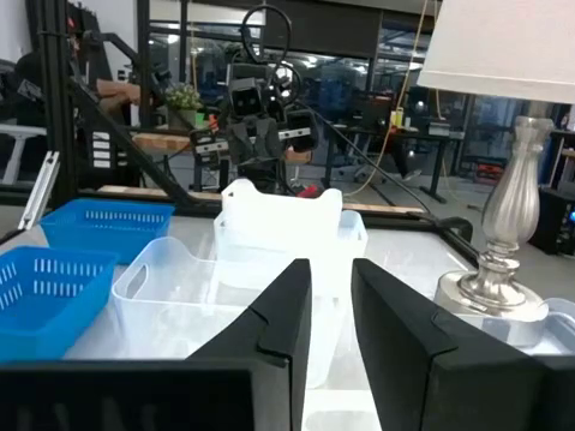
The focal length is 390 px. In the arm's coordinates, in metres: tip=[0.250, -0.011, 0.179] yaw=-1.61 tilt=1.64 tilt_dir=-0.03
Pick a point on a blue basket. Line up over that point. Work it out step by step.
Blue basket: at (15, 311)
Where the gripper would land: below the image
Gap right in the image: about -0.285 m
Gap up in the image: about 0.252 m
Image right, in the arm's axes = (cos(yaw), sin(yaw)) = (cos(-1.61), sin(-1.61)) = (-0.039, -0.999)
Image up, in the arm's axes = (-sin(yaw), cos(yaw)) = (0.999, -0.039)
Move = gap right * image right + gap up * image up = -0.285 * (-0.039, -0.999) + 0.252 * (0.999, -0.039) = (0.263, 0.275) m
Target = tip + move = (0.250, -0.011) + (0.263, 0.275) = (0.513, 0.264) m
Length of the move = sqrt(0.263^2 + 0.275^2) = 0.381 m
Lined up to begin with (within 0.02 m)? 0.381 >= 0.02, so no
